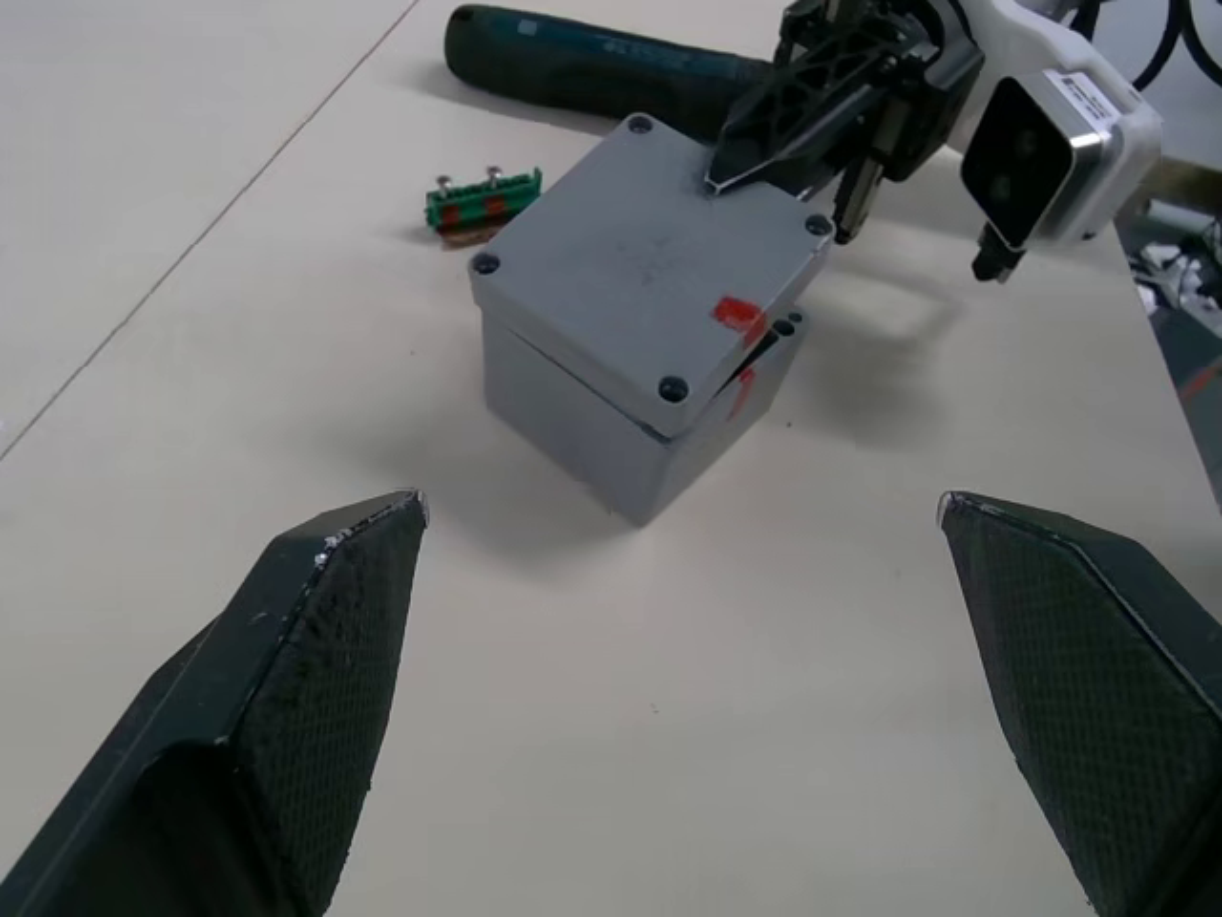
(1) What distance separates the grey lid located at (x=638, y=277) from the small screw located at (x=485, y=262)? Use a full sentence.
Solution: The distance from the grey lid located at (x=638, y=277) to the small screw located at (x=485, y=262) is 4.2 centimetres.
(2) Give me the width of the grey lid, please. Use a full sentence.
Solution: The physical width of the grey lid comes out to 7.4 centimetres.
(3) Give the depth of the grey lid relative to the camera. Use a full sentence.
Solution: The distance from the camera to the grey lid is 20.0 centimetres.
